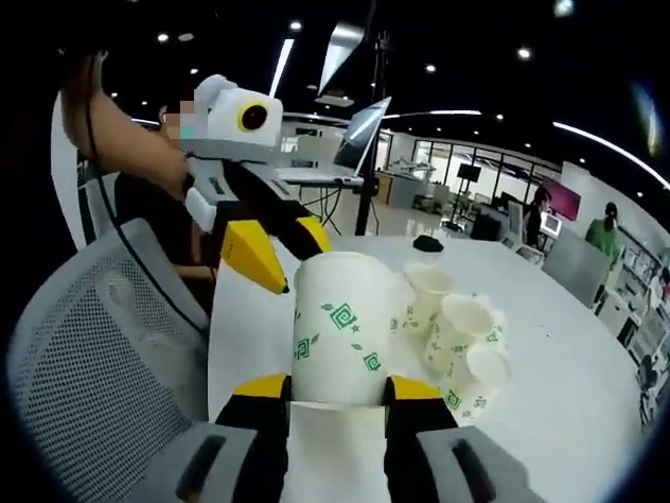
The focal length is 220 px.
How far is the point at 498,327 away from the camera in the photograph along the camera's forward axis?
0.729ft

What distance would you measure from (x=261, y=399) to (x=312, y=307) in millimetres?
52

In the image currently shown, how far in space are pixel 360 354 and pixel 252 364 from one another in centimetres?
17.8

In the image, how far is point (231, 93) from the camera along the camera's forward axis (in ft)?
0.426

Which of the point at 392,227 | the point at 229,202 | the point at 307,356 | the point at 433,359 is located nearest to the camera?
the point at 307,356

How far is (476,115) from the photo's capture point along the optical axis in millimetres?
2991

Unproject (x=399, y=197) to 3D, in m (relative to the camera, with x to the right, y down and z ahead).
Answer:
(1.423, -1.212, 4.756)

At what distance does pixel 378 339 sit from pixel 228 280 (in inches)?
12.77

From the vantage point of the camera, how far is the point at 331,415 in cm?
17.1

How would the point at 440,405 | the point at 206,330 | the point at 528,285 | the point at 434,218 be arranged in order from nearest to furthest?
the point at 440,405 < the point at 206,330 < the point at 528,285 < the point at 434,218

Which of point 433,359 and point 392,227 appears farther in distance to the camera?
point 392,227

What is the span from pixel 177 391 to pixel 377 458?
0.201 m

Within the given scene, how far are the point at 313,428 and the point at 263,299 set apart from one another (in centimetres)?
20.9

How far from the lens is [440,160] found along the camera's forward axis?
5104 millimetres

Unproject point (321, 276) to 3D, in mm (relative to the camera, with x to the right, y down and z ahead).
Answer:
(-7, 13, 117)

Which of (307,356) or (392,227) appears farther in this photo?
(392,227)

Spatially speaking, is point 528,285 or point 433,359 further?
point 528,285

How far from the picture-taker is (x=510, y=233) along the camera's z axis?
169.3cm

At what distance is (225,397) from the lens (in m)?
0.167

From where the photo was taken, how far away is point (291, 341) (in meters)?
0.257

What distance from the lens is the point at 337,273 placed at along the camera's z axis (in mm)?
116

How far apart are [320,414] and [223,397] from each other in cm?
10.0

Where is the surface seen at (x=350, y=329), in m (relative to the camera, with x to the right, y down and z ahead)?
(0.007, 0.036, 0.099)
